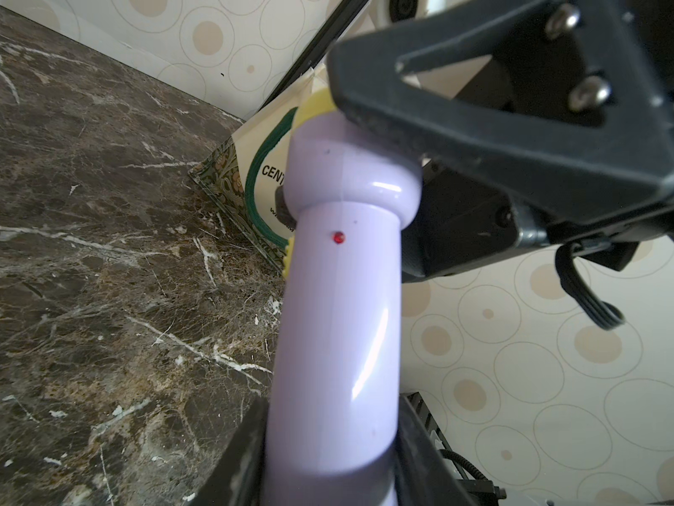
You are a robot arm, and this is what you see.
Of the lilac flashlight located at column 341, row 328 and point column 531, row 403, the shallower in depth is the lilac flashlight located at column 341, row 328.
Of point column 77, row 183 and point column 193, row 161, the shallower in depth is point column 77, row 183.
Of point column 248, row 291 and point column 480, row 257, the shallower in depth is point column 480, row 257.
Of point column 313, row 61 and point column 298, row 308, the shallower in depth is point column 298, row 308.
